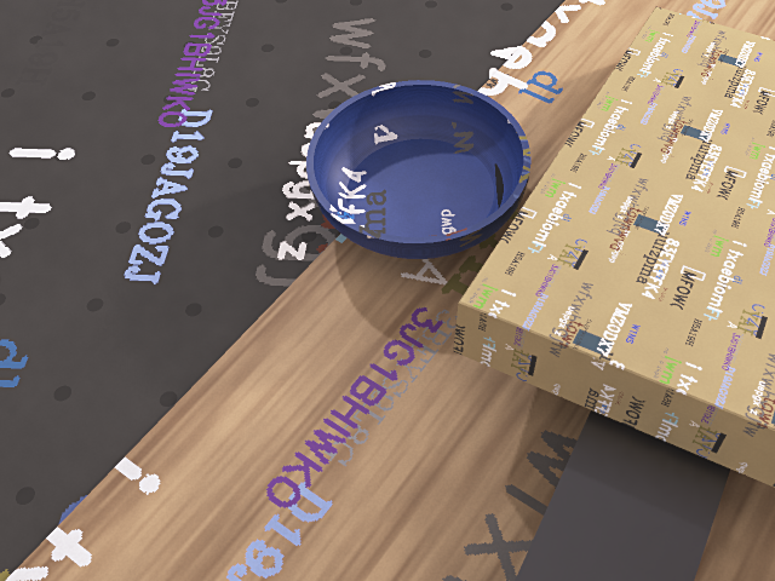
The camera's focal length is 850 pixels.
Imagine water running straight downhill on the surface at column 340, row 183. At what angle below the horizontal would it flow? about 39°
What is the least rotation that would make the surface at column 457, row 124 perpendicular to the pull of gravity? about 51°
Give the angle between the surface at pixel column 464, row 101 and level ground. about 84°
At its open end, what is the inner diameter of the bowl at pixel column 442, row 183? about 84 millimetres
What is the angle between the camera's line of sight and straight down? about 36°
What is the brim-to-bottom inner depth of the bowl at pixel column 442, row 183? about 21 millimetres
